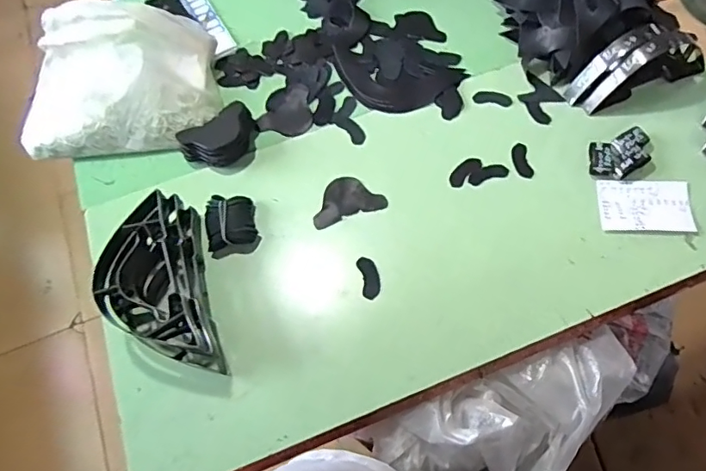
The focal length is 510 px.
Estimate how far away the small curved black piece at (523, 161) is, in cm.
92.4
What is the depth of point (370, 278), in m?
0.83
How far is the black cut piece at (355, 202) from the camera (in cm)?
89.4
